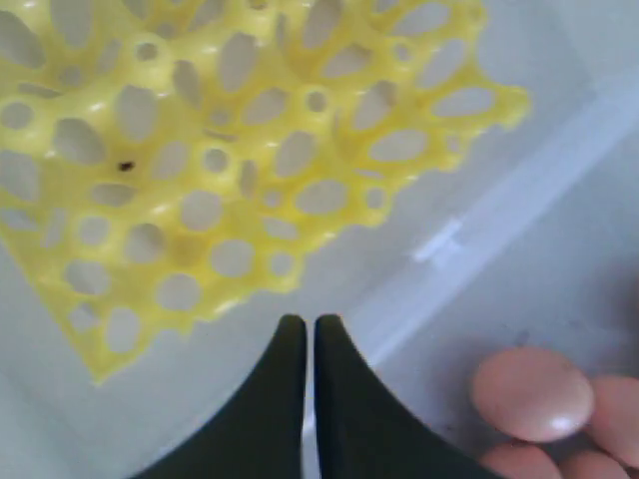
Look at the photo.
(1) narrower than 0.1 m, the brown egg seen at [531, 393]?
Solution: Yes
